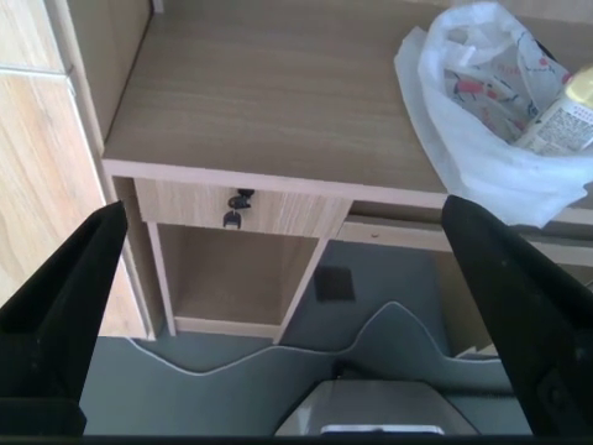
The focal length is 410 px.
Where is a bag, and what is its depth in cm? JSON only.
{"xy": [482, 79], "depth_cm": 60.7}
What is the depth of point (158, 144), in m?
0.487
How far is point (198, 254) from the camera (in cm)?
107.8
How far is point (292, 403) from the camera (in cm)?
100.9
